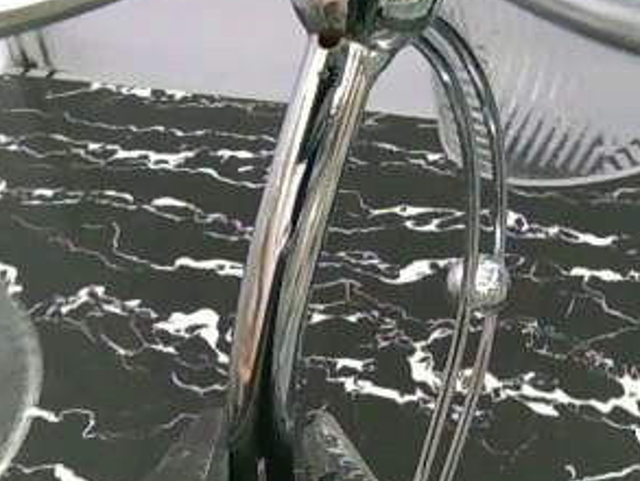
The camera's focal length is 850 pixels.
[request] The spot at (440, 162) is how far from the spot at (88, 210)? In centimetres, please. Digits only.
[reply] 25.5
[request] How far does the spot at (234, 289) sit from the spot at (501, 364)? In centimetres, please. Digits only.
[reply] 16.9
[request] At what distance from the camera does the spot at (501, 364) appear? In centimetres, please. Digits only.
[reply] 46.8
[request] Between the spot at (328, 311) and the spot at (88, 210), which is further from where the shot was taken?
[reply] spot at (88, 210)
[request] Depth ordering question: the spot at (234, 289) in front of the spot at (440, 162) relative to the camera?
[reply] Yes.
